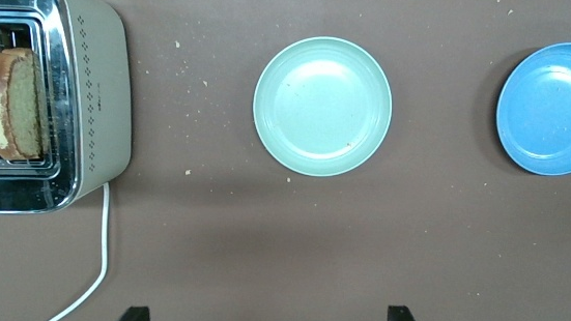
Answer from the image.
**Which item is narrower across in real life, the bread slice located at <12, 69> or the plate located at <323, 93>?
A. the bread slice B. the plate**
A. the bread slice

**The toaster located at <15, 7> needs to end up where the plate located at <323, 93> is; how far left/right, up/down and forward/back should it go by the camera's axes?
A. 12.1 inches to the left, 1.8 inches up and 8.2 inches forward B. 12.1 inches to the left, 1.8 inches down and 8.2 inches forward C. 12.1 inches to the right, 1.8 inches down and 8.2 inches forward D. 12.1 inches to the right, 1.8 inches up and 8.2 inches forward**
C. 12.1 inches to the right, 1.8 inches down and 8.2 inches forward

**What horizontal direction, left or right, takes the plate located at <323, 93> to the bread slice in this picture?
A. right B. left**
B. left

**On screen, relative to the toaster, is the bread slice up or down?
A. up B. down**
B. down

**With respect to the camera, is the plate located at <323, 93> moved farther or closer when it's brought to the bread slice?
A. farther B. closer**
B. closer

